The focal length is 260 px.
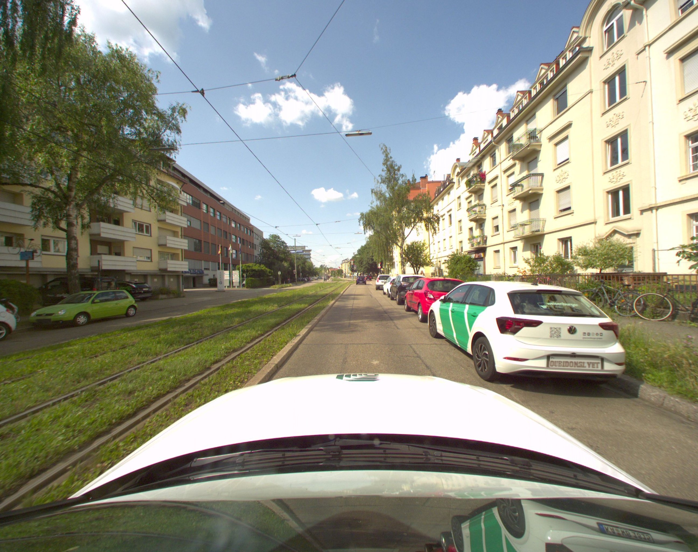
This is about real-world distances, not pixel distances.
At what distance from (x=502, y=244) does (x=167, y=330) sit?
26253 millimetres

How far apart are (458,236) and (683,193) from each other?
24.8m

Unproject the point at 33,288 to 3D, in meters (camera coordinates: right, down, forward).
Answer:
(-16.85, 0.73, 13.73)

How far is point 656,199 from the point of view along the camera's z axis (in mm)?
11855

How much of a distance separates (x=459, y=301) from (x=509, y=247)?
22.2m

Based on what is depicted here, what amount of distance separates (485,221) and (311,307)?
76.1 ft

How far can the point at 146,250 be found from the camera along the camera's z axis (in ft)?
94.9

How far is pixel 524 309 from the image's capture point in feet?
11.7

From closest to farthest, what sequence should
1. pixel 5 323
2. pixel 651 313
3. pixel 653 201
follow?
pixel 651 313 → pixel 5 323 → pixel 653 201

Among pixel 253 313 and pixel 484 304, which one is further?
pixel 253 313

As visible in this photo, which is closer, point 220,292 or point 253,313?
point 253,313

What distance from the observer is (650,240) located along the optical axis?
1219 cm

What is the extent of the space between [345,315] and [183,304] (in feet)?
54.5

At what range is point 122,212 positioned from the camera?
1006 inches

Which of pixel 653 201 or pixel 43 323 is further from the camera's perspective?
pixel 653 201

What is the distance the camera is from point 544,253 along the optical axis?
19056 mm

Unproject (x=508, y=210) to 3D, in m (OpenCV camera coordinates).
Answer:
(13.89, -5.62, 23.45)

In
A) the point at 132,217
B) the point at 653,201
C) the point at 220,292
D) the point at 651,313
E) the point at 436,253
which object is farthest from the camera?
the point at 436,253

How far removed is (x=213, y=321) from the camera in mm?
8804

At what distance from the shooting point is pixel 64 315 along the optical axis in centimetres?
1041

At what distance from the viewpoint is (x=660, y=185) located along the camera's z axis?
11.7 meters

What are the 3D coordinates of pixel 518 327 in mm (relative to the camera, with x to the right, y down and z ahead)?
(2135, 680, 3388)

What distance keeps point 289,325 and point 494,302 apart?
5.95 m
